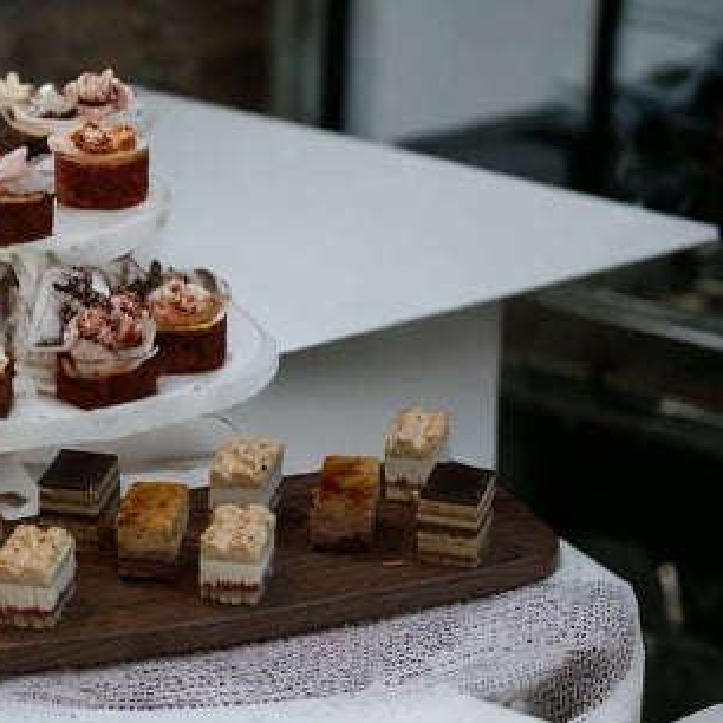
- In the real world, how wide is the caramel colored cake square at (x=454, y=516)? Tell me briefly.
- Looks like 0.04 metres.
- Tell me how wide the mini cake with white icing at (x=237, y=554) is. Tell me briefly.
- Probably around 0.04 metres.
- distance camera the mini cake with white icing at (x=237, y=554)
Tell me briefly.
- I'd say 1.44 metres.
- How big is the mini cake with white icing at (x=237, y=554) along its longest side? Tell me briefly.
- Around 0.05 metres, longest side.
